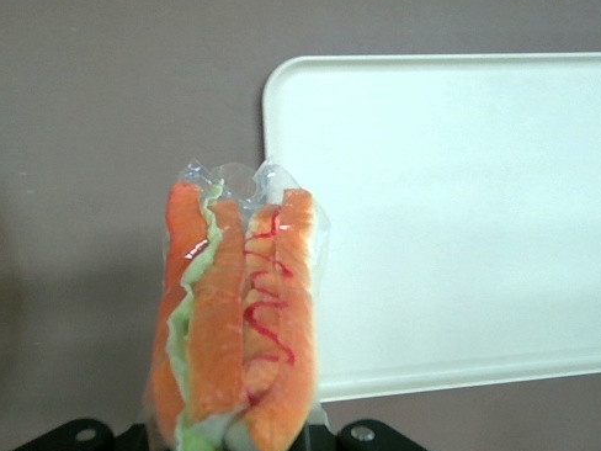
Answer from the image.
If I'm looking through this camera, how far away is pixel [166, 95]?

about 13.8 in

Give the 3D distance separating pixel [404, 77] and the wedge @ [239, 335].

about 12.4 in

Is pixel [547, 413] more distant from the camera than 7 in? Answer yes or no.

yes

